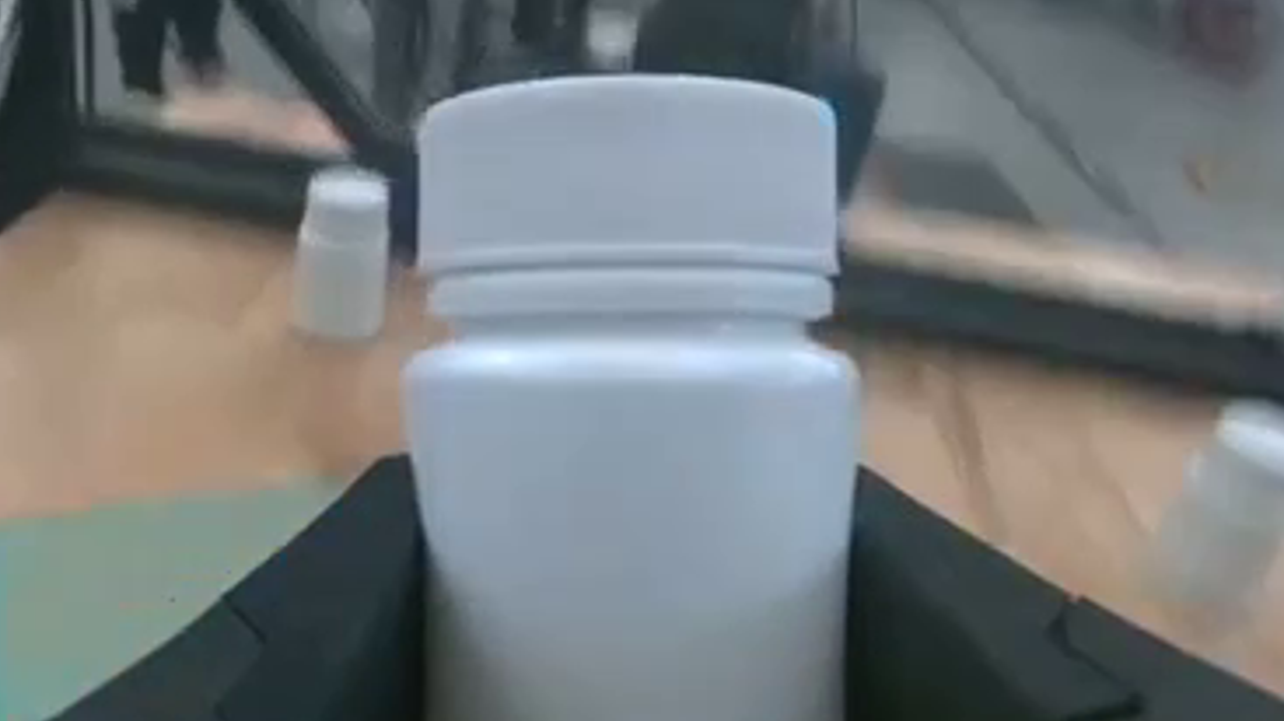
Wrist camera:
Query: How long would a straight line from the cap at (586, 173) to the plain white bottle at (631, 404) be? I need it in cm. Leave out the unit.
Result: 1.7
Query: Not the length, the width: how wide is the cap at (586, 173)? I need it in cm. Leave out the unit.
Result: 1.4
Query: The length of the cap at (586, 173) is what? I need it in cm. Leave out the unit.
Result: 3.3
